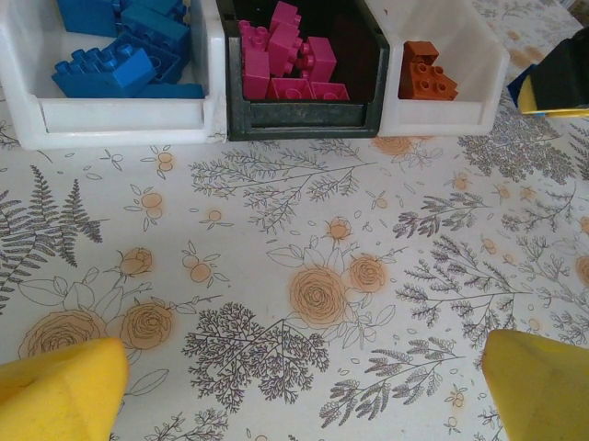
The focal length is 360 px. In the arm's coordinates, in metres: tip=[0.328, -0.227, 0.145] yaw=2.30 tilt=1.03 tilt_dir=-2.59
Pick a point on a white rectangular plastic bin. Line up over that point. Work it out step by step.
White rectangular plastic bin: pixel (473, 57)
Where the gripper would land: (242, 399)
Gap right in the picture ≈ 0.182 m
Gap up in the picture ≈ 0.277 m
Picture right, in the arm's axes = (cos(yaw), sin(yaw)) = (cos(2.30), sin(2.30)) = (-0.666, 0.746)
Picture up, in the arm's axes = (-sin(yaw), cos(yaw)) = (-0.746, -0.666)
Move = gap right × picture right + gap up × picture up = 0.182 × (-0.666, 0.746) + 0.277 × (-0.746, -0.666) = (-0.328, -0.049) m
New position = tip + move = (0.328, -0.227) + (-0.328, -0.049) = (0.000, -0.276) m
Length of the move = √((-0.328)² + (-0.049)²) = 0.332 m
Lined up already (within 0.02 m)? 0.332 ≥ 0.02, so no
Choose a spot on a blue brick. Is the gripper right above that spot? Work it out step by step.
Blue brick: pixel (107, 73)
Where the gripper would land: (242, 399)
Gap right in the picture ≈ -0.104 m
Gap up in the picture ≈ 0.175 m
Picture right, in the arm's axes = (cos(yaw), sin(yaw)) = (cos(2.30), sin(2.30)) = (-0.666, 0.746)
Picture up, in the arm's axes = (-sin(yaw), cos(yaw)) = (-0.746, -0.666)
Move = gap right × picture right + gap up × picture up = -0.104 × (-0.666, 0.746) + 0.175 × (-0.746, -0.666) = (-0.061, -0.194) m
New position = tip + move = (0.328, -0.227) + (-0.061, -0.194) = (0.267, -0.421) m
Length of the move = √((-0.061)² + (-0.194)²) = 0.203 m
Lined up (within 0.02 m)? 0.203 ≥ 0.02, so no
